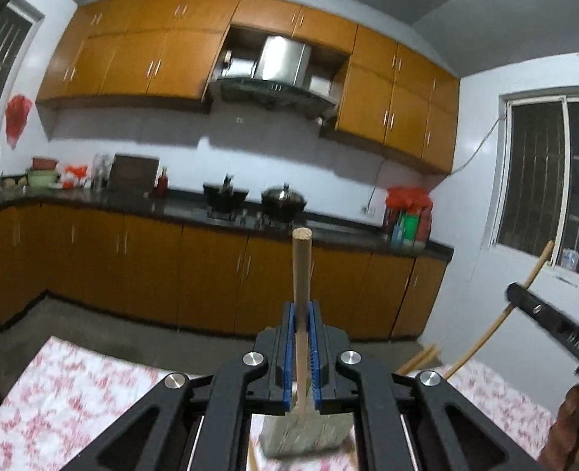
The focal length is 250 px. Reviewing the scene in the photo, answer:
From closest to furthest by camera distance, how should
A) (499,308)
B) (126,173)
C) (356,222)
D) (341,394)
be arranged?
(341,394), (499,308), (126,173), (356,222)

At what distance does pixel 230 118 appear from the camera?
181.6 centimetres

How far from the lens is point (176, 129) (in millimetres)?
1748

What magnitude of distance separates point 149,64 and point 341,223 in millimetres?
1980

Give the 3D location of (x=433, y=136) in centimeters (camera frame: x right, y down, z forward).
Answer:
(117.7, -83.3, 176.2)

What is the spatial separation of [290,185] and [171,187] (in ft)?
3.13

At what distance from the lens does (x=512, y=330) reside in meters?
1.07

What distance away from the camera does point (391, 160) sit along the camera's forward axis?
2091mm

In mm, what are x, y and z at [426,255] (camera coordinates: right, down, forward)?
(1040, 145, 1735)

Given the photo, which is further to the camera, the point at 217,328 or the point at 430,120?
the point at 430,120

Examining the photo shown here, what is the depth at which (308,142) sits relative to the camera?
77.64 inches

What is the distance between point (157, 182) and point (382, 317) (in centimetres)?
198.6

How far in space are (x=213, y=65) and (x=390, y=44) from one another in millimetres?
1386

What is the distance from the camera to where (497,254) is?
4.374ft

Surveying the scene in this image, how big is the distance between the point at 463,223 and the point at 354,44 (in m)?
1.64

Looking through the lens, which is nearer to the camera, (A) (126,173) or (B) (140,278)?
(B) (140,278)

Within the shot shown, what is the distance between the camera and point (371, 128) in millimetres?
1660

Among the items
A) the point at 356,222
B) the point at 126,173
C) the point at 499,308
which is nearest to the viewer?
the point at 499,308

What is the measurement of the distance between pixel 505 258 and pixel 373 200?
4.082ft

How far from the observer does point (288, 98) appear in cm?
153.5

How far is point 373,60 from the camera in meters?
1.54

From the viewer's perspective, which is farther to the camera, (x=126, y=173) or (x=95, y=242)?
(x=126, y=173)

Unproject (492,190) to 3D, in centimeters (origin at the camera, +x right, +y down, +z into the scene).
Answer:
(149.2, -34.7, 142.0)
